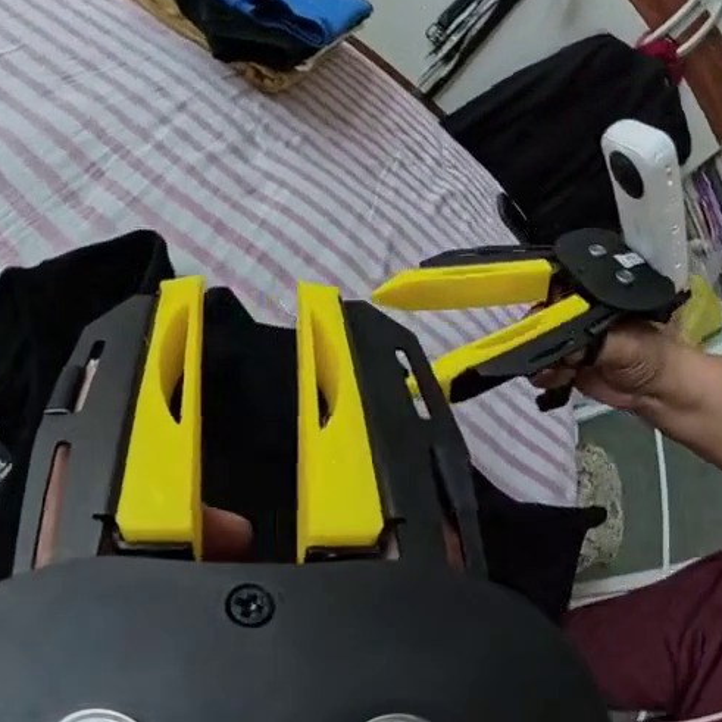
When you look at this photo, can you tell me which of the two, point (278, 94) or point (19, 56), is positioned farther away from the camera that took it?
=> point (278, 94)
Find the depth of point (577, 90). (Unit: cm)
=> 118.8 cm
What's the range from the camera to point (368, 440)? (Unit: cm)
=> 8.4 cm
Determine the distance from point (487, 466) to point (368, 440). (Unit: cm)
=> 47.5 cm
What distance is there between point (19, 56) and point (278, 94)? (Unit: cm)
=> 36.1 cm
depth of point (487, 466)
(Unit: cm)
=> 51.7 cm
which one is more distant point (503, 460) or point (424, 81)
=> point (424, 81)
